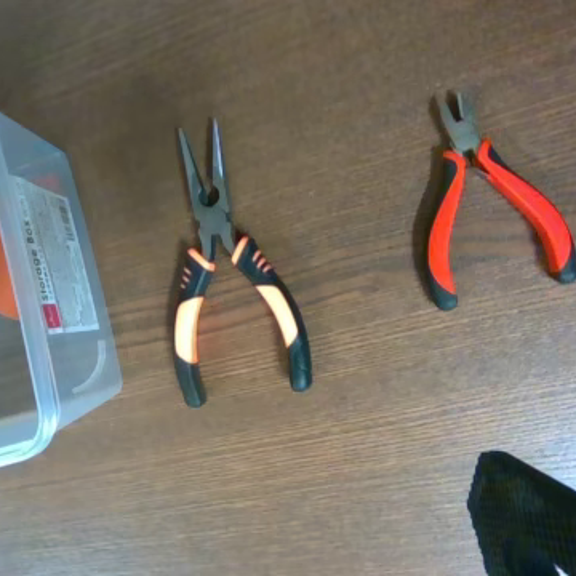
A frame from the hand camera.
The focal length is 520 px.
- the red-handled pliers at (x=472, y=146) side relative to gripper (left/right): Right
